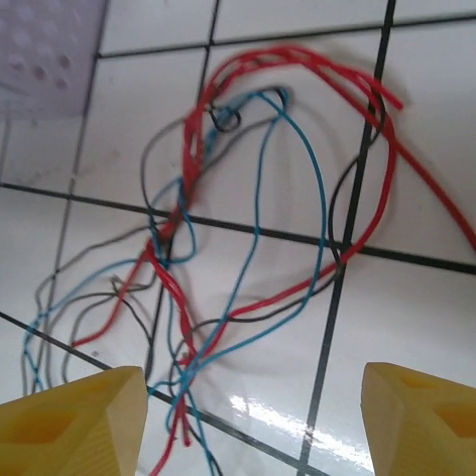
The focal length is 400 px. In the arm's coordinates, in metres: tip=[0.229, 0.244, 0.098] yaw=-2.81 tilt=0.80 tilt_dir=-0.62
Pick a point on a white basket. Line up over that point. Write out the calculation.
White basket: at (6, 52)
Spot straight below the gripper: (361, 346)
Error right in the picture ≈ -0.169 m
Error up in the picture ≈ 0.160 m
Picture right, in the arm's axes = (cos(yaw), sin(yaw)) = (cos(-2.81), sin(-2.81)) = (-0.946, -0.326)
Picture up, in the arm's axes = (-sin(yaw), cos(yaw)) = (0.326, -0.946)
Move = error right · picture right + error up · picture up = -0.169 · (-0.946, -0.326) + 0.160 · (0.326, -0.946) = (0.212, -0.096) m
Goal = tip + move = (0.229, 0.244) + (0.212, -0.096) = (0.441, 0.148) m
Length of the move = √(0.212² + (-0.096)²) = 0.233 m
Lined up before moving (within 0.02 m)? 0.233 ≥ 0.02, so no
